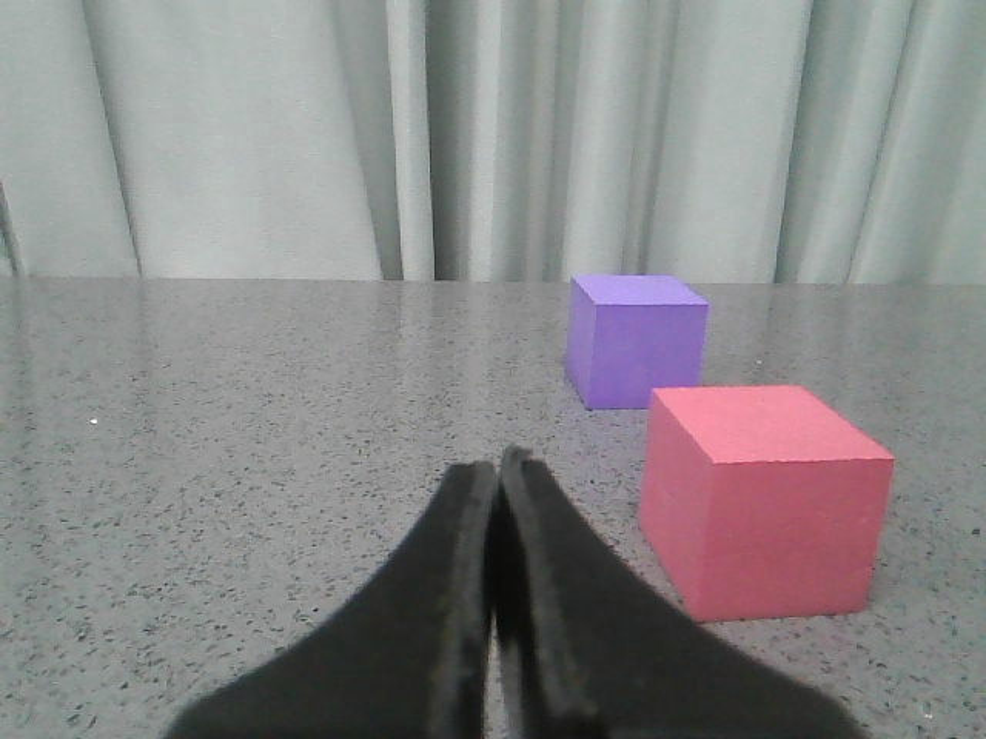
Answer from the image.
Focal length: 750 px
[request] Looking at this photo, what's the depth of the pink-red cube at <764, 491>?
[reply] Roughly 9.3 in
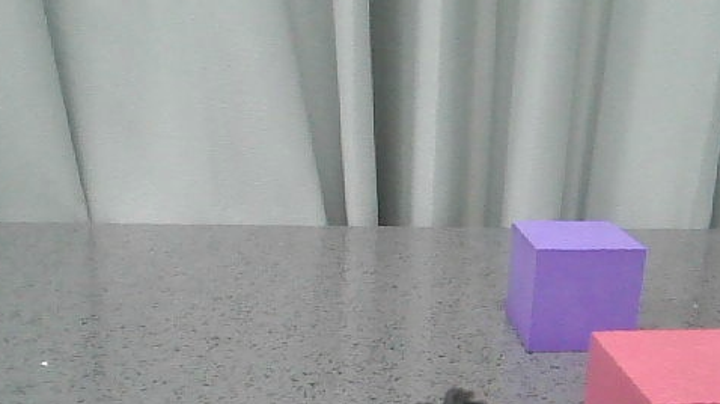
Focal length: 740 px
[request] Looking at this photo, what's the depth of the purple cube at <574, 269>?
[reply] Roughly 15.4 in
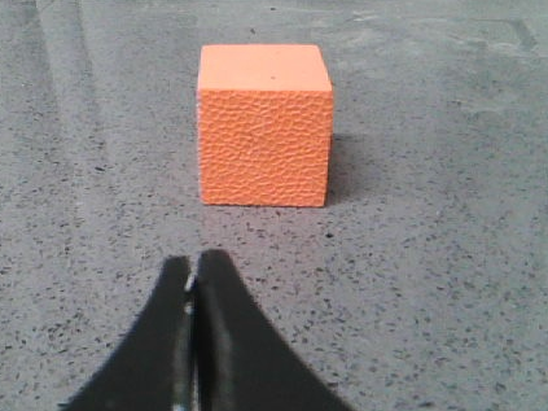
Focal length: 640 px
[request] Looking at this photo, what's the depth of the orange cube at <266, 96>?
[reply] Roughly 10.8 in
